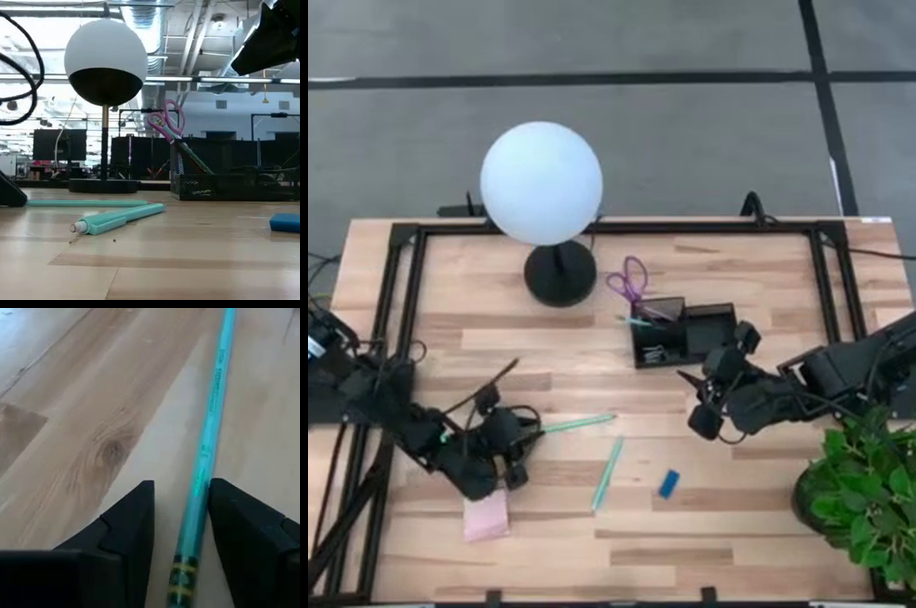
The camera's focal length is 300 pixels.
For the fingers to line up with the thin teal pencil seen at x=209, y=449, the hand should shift 10 millimeters to the right.
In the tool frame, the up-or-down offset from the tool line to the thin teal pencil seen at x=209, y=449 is 14 millimeters up.
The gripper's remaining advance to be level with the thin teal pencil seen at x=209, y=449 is 10 millimeters.
